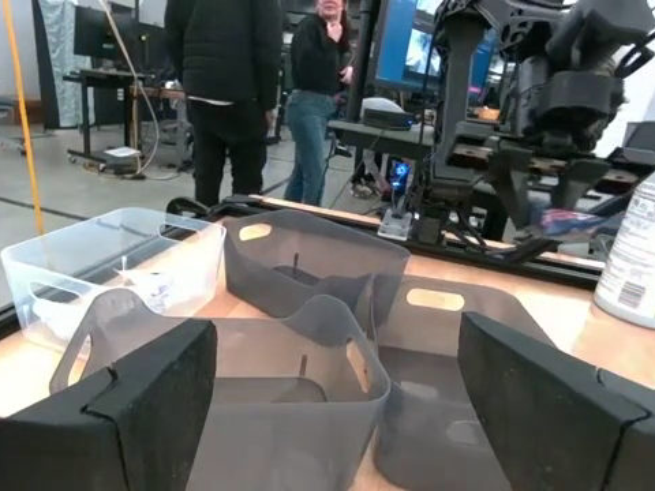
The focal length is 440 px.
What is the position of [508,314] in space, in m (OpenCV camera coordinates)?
(0.172, 0.066, 0.434)

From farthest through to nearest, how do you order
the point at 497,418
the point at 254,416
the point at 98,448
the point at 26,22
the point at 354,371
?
the point at 26,22, the point at 354,371, the point at 254,416, the point at 497,418, the point at 98,448

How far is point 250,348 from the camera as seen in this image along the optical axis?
38.2 cm

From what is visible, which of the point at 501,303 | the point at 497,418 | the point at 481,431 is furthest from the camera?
the point at 501,303

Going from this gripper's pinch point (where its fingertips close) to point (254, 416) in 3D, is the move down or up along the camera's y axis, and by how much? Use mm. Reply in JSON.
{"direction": "down", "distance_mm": 78}

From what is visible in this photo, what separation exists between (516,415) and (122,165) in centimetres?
454.7

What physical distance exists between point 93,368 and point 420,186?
582 mm

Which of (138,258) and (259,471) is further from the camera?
(138,258)

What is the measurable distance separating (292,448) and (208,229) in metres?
0.30

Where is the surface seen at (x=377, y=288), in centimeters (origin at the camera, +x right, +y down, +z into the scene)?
(4.9, 4.3, 45.0)

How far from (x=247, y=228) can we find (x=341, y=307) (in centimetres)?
25.0

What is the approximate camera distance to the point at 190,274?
18.72 inches

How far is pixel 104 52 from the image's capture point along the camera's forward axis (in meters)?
3.79

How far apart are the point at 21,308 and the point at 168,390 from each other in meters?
0.39

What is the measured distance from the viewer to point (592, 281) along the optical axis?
0.72 m

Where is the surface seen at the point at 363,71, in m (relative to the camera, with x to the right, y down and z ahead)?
(0.100, -0.498, 1.277)

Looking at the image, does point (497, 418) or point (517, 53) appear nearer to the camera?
point (497, 418)

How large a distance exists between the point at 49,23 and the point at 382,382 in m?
5.12

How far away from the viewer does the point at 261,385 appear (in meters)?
0.39

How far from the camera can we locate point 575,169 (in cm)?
42.8

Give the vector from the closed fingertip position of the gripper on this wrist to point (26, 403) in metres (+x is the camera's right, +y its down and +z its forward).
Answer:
(-0.233, 0.101, 0.209)

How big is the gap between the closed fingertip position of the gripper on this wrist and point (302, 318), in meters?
0.27

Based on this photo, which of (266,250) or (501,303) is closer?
(501,303)

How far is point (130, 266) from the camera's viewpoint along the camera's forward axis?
53.4 cm

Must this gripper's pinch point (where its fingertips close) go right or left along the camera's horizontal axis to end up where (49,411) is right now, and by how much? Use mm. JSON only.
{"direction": "left", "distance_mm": 40}

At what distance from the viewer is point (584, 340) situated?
0.56 metres

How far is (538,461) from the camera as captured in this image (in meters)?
0.08
